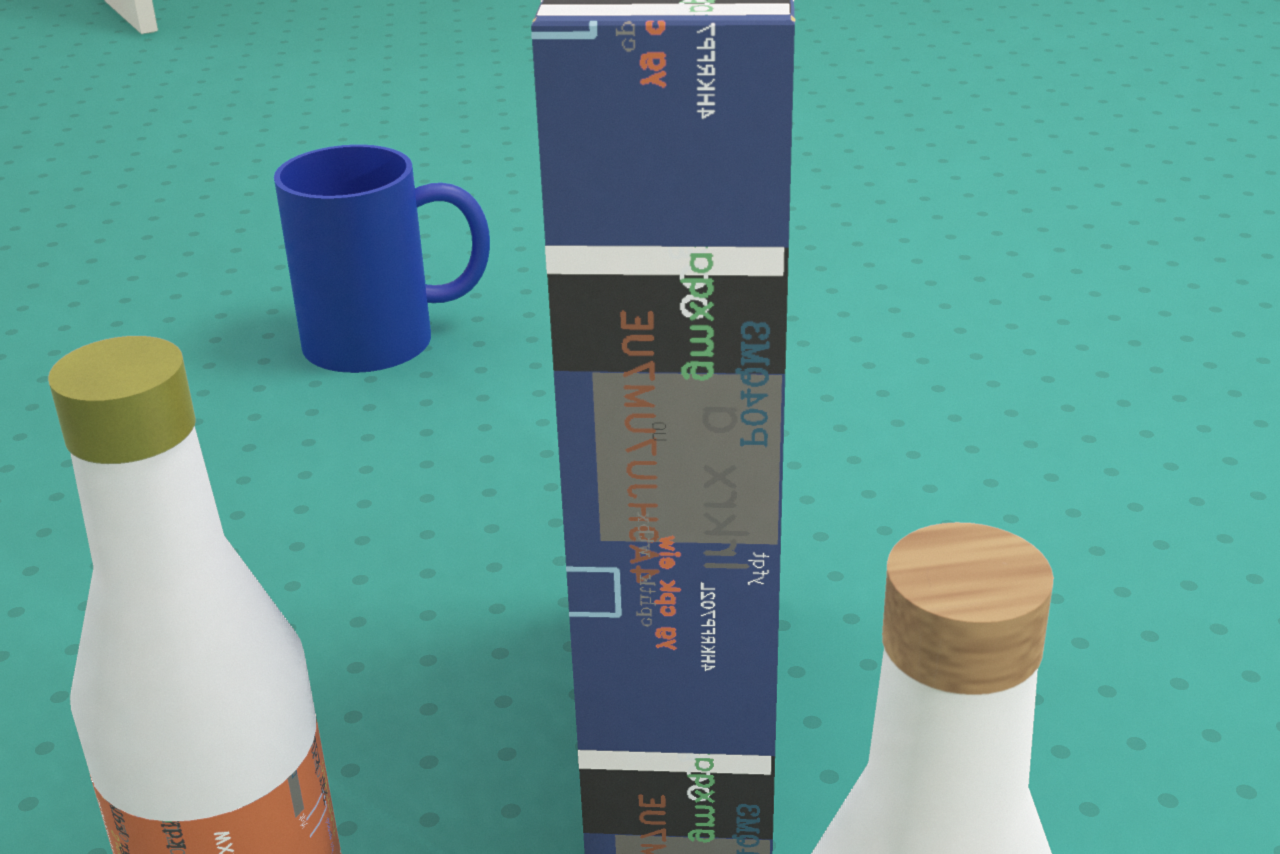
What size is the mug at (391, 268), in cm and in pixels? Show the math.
Physical size ≈ 11.6 cm
Endpoints: (371, 145), (406, 361)
Size in pixels = √((406 − 371)² + (361 − 145)²) = 219 px
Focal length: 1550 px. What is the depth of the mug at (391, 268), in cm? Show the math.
Distance from the camera = focal length × physical size ÷ size in pixels = 1550 × 11.6 ÷ 219 = 82.1 cm
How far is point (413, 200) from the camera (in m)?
0.80
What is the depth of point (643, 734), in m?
0.45
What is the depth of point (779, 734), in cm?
58.0
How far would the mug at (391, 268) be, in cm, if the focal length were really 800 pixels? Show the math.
Distance from the camera = focal length × physical size ÷ size in pixels = 800 × 11.6 ÷ 219 = 42.4 cm
